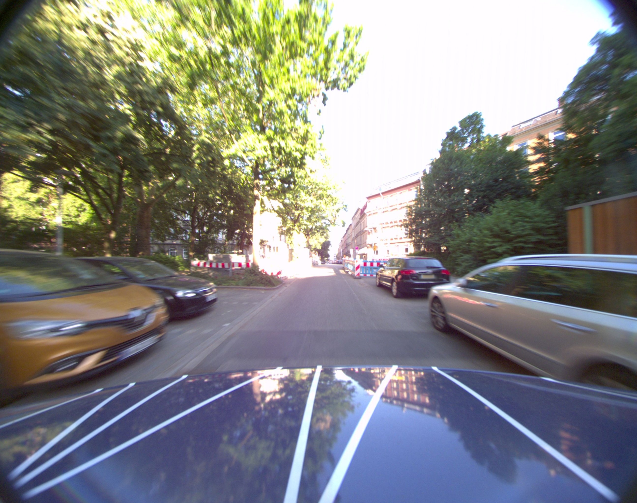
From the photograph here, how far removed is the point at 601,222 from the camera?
6.49m

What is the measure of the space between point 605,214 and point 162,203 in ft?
79.4

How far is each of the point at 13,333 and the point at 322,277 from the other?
13581mm

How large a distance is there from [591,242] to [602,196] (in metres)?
5.53

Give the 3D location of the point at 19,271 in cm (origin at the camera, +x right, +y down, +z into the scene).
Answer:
(-410, 24, 305)

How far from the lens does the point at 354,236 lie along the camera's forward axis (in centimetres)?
7901

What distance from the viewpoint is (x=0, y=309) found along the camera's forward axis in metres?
2.40

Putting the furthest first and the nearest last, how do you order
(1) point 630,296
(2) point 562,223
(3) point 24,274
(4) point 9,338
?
1. (2) point 562,223
2. (3) point 24,274
3. (4) point 9,338
4. (1) point 630,296

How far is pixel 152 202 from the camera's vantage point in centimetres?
1592

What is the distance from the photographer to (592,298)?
6.33ft

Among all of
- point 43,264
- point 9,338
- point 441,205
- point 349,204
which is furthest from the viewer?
point 349,204

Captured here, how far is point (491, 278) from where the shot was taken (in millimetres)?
3174

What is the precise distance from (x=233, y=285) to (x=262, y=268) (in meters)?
1.86

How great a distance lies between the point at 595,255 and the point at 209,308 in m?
11.1

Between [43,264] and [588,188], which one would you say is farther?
[588,188]

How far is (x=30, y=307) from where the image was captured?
2585mm

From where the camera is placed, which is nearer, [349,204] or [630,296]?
[630,296]

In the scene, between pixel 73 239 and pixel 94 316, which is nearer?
pixel 94 316

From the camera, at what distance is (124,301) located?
3345 millimetres

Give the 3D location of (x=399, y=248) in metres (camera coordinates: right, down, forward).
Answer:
(15.80, -1.10, 44.47)

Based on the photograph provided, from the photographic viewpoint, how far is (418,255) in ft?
73.0

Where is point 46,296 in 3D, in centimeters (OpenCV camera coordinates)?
(-343, 53, 281)

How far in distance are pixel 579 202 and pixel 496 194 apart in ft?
19.7
